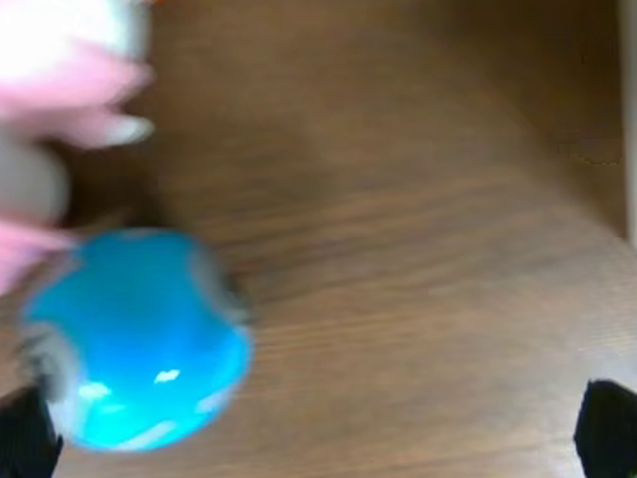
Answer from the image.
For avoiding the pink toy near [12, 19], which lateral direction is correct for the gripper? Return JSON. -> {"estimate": "right"}
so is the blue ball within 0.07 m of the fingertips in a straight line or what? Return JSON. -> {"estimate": true}
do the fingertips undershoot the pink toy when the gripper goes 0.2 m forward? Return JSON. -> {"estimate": false}
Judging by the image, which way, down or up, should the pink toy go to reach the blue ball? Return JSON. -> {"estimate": "down"}
